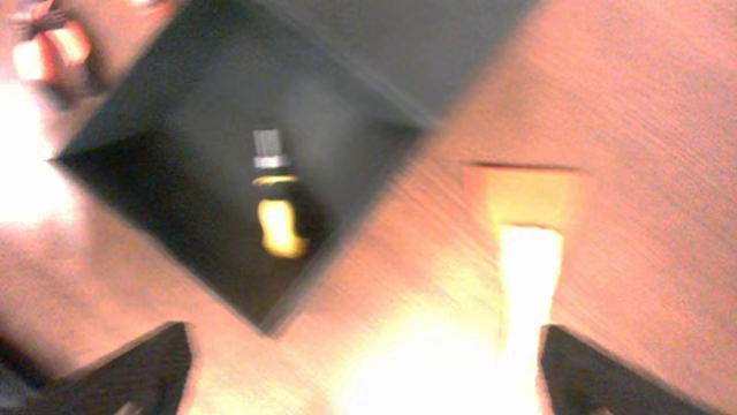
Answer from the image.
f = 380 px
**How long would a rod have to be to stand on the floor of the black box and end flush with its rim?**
7.4 cm

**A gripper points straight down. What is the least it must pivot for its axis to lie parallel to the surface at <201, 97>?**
87 deg

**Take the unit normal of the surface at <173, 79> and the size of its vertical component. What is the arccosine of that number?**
86 deg

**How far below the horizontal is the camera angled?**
87 deg

